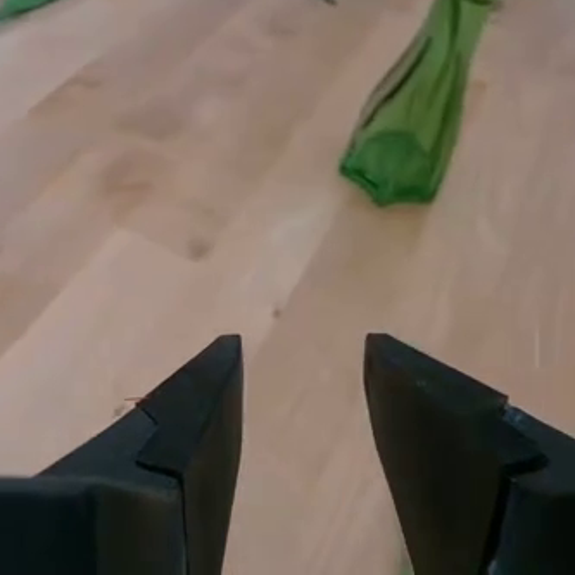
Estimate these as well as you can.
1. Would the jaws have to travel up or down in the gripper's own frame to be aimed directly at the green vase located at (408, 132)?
up
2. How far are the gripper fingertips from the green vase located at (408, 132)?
roughly 21.7 cm
